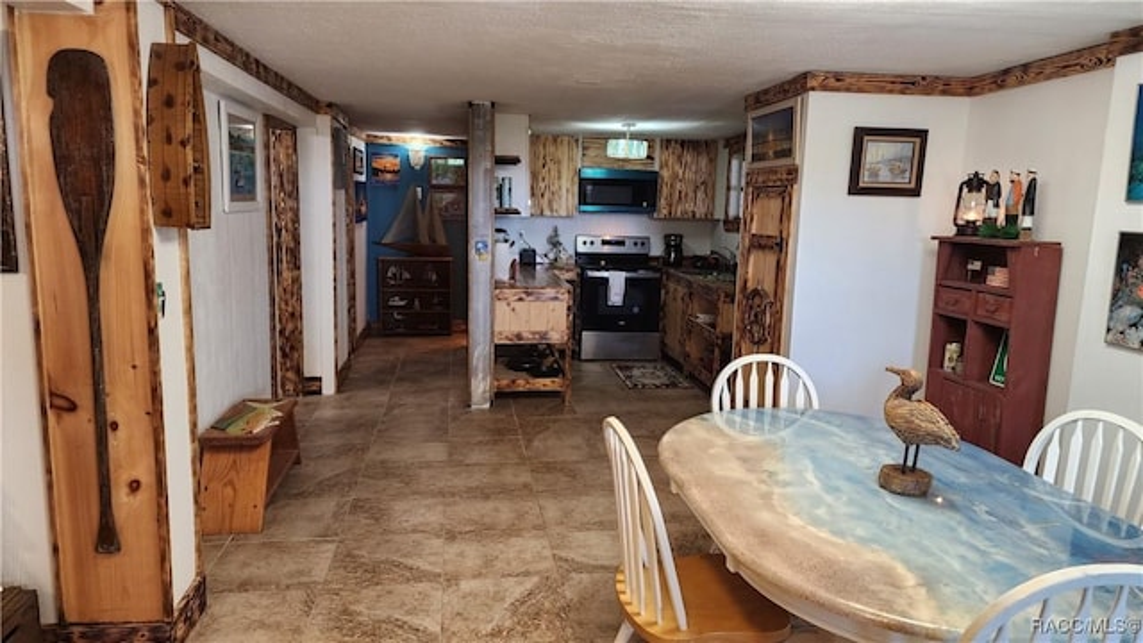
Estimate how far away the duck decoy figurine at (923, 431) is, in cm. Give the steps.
Endpoints: (913, 369), (904, 496)
Physical size ≈ 34.3 cm
Apparent size = √((913 − 904)² + (496 − 369)²) = 127 px
Focal length ≈ 710 px
Distance = focal length × physical size ÷ apparent size = 710 × 34.3 ÷ 127 = 191.8 cm
